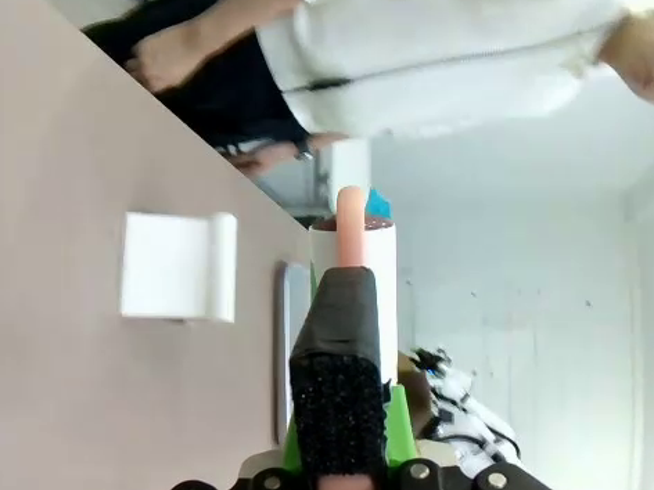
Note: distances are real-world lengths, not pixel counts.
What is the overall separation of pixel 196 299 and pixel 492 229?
4011mm

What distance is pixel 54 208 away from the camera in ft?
1.237

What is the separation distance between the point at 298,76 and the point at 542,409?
150.86 inches

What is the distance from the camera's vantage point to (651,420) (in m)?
3.002

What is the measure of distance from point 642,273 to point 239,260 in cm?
366.3

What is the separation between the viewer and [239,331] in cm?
72.4

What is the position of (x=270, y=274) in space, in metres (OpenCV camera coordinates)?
(-0.098, 0.051, 0.865)

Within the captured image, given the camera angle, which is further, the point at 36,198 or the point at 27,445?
the point at 36,198

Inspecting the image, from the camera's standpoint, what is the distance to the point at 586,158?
3090mm

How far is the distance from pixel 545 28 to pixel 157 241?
620 millimetres

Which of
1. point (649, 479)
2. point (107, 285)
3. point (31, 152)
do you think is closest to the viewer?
point (31, 152)

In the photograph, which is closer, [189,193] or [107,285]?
[107,285]

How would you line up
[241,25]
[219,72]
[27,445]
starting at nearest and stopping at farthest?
[27,445], [241,25], [219,72]

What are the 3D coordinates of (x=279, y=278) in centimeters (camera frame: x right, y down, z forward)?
(-8.7, 6.1, 90.4)

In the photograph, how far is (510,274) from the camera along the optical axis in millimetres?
4058

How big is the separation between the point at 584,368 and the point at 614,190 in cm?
147.4

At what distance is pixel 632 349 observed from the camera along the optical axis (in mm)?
3482

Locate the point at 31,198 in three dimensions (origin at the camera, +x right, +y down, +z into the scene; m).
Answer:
(-0.233, -0.041, 0.350)

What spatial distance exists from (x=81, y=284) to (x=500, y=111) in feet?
2.263

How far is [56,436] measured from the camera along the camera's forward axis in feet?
1.142

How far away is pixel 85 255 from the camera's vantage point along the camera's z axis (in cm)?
41.2

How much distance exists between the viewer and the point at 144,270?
47.3cm

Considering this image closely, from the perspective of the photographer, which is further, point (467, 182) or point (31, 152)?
point (467, 182)
